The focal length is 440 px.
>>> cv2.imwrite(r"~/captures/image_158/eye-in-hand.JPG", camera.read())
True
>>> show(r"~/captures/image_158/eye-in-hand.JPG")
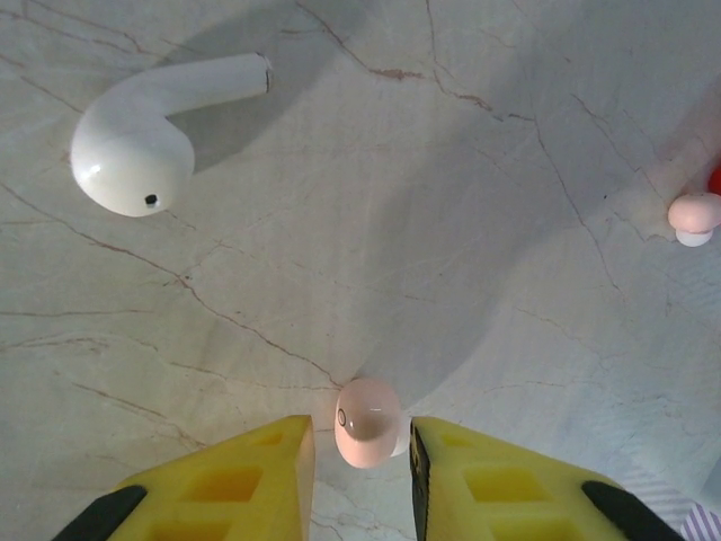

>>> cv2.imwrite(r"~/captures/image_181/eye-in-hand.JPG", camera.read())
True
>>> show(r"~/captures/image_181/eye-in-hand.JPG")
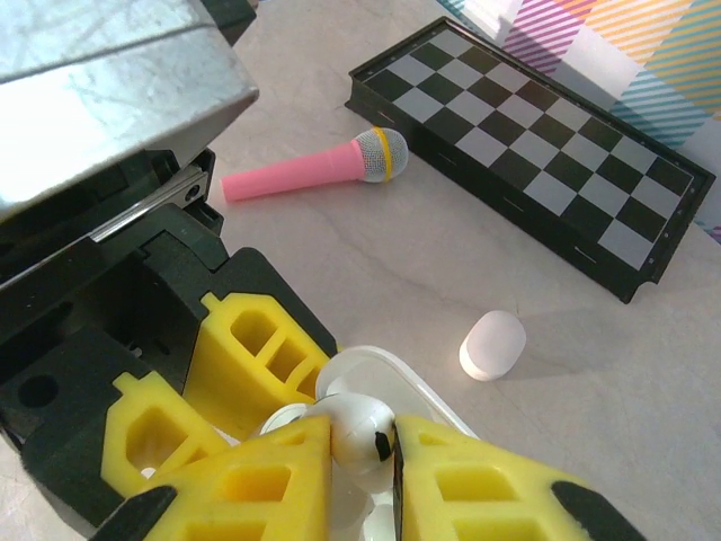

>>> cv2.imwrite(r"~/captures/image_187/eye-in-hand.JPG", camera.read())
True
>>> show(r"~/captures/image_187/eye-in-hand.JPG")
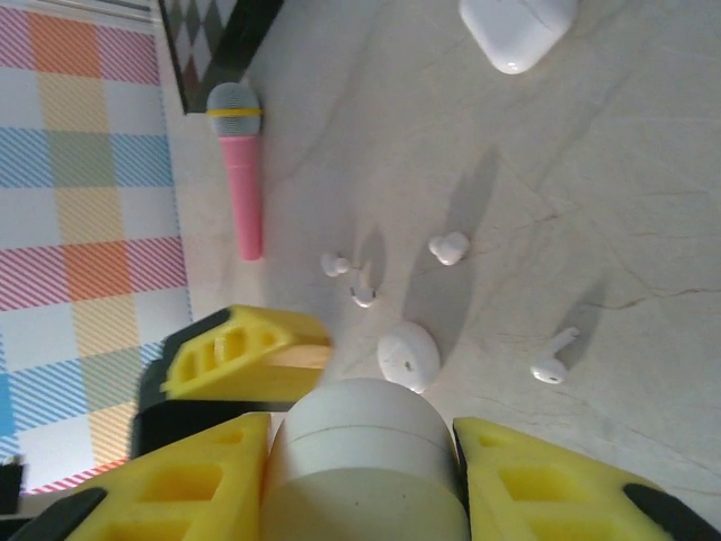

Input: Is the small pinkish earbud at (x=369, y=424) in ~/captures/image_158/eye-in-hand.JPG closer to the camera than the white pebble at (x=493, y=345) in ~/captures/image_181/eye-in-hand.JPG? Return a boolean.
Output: True
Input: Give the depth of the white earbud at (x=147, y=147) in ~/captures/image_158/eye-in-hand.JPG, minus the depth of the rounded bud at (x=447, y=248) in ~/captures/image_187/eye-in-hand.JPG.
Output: -20.2 cm
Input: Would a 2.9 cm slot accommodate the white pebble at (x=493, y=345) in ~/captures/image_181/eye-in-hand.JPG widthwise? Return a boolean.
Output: False
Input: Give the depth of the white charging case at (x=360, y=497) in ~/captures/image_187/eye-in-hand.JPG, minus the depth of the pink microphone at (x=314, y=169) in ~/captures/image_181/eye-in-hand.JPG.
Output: -34.1 cm
